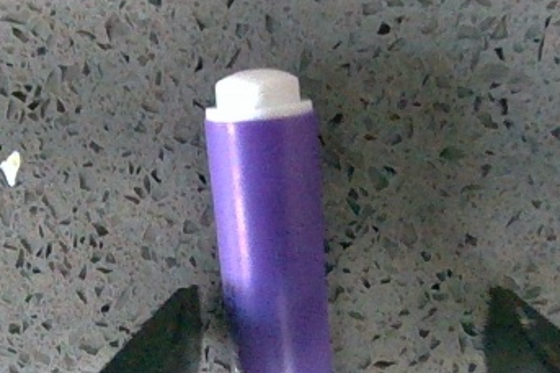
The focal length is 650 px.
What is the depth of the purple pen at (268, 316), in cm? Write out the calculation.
Actual span ~ 1.4 cm
Opposite edges: (231, 319), (327, 313)
Apparent span = sqrt((327 - 231)**2 + (319 - 313)**2) = 96 px
Depth = focal length * actual span / apparent span = 650 * 1.4 / 96 = 9.5 cm
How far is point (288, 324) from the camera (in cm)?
9.3
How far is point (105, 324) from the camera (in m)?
0.103
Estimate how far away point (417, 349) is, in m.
0.103
